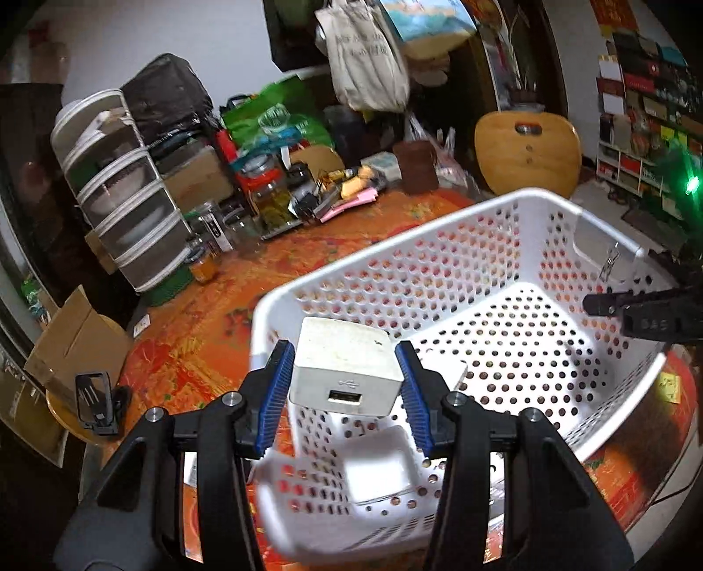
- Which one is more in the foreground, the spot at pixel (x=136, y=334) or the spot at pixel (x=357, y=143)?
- the spot at pixel (x=136, y=334)
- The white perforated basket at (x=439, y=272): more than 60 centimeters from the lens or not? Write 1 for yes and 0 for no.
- 0
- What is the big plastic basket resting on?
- It is resting on a table with a red and orange patterned cover.
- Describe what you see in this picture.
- A gripper holds a small white cube with a USB port above a white perforated basket on a cluttered table with a red-orange patterned cover, with a wooden chair and shelves in the background.
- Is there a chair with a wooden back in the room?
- Yes, there is.
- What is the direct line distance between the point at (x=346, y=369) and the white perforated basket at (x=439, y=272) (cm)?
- ~18.8 centimeters
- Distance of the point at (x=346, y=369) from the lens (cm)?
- ~10.0 centimeters
